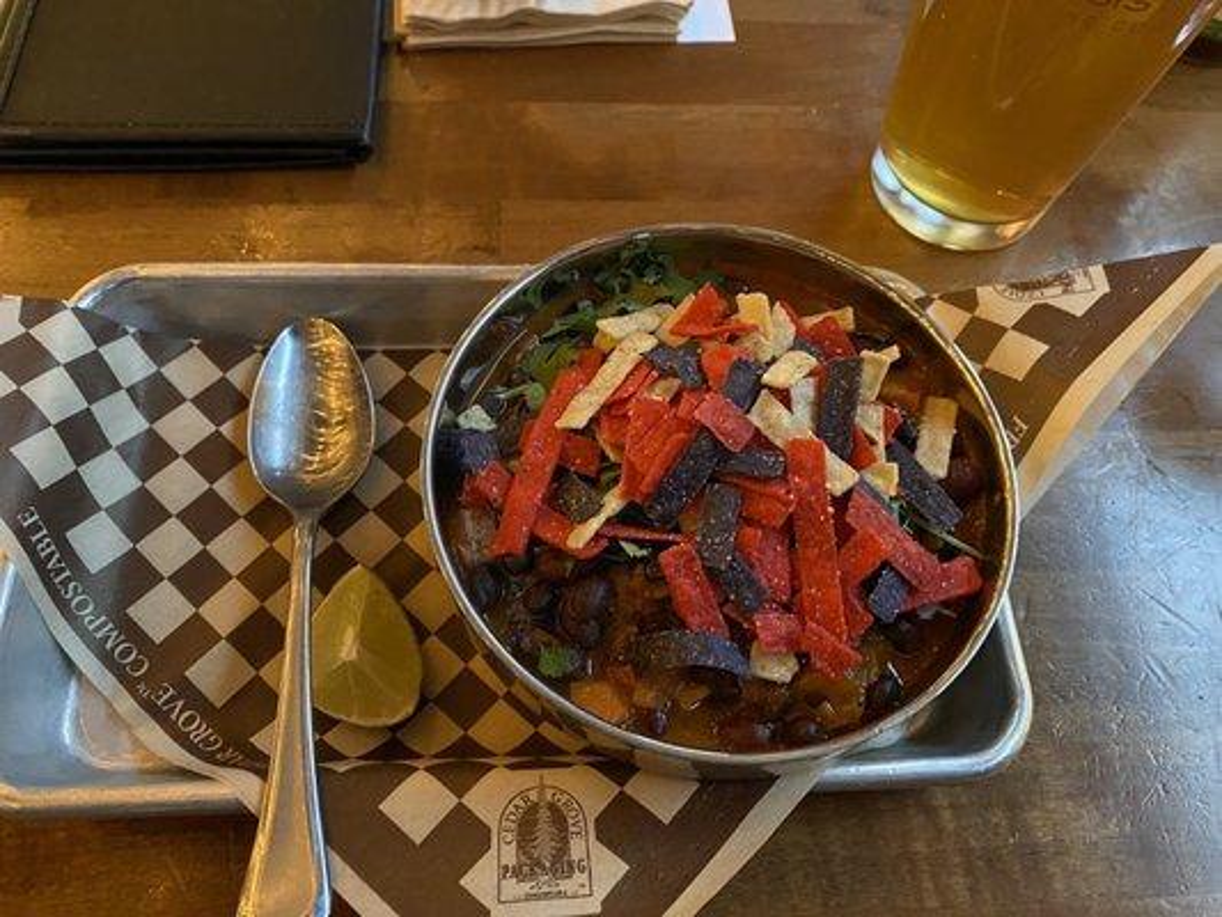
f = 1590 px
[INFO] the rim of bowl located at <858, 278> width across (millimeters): 178
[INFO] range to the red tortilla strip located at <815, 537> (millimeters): 434
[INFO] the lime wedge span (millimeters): 45
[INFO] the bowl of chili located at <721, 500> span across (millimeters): 170
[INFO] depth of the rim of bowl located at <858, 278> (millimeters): 494
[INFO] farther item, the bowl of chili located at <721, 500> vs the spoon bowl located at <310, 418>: spoon bowl
